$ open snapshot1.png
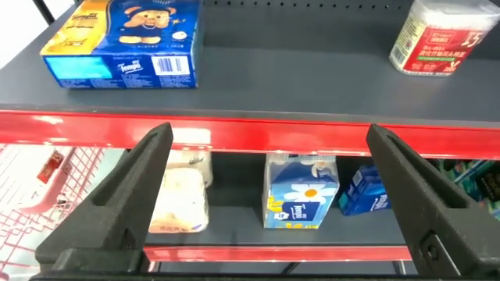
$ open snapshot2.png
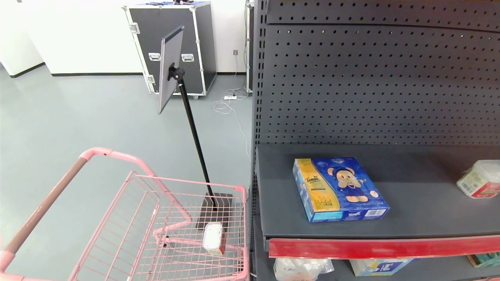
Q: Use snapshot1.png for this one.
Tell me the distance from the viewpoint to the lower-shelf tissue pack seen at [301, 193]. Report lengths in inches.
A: Roughly 19.6 inches from the viewpoint.
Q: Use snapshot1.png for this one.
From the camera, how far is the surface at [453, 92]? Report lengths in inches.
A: The surface at [453, 92] sits about 12.9 inches away.
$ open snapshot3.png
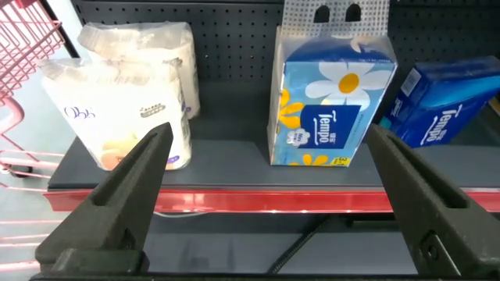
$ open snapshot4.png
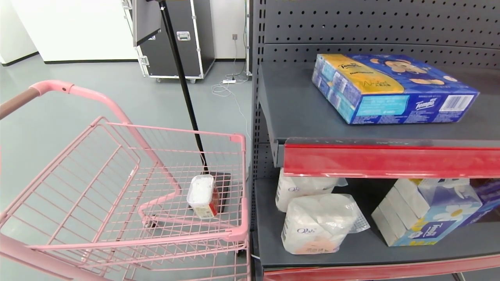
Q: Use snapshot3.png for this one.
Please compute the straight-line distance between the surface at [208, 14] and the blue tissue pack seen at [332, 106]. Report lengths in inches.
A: Around 12.1 inches.
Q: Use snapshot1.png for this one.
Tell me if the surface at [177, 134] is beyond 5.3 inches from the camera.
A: Yep.
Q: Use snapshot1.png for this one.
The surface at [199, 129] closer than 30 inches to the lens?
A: Yep.
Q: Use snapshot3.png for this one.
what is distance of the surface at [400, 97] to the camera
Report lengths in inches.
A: Around 15.9 inches.
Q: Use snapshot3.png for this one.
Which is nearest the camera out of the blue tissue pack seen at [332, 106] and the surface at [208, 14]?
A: The blue tissue pack seen at [332, 106], it seems.
